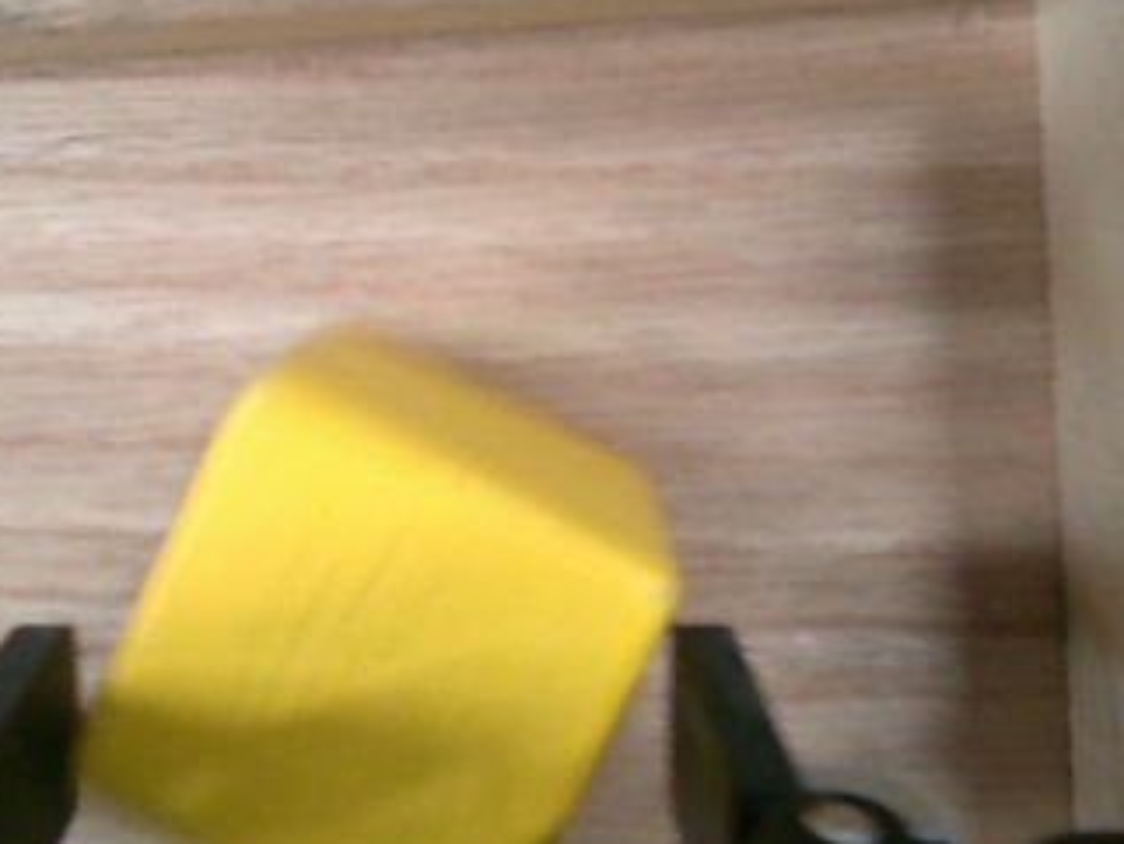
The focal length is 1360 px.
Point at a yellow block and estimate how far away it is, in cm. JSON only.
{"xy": [404, 604], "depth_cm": 14.9}
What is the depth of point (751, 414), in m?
0.214
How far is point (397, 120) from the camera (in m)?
0.213
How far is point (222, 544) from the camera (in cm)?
15.0
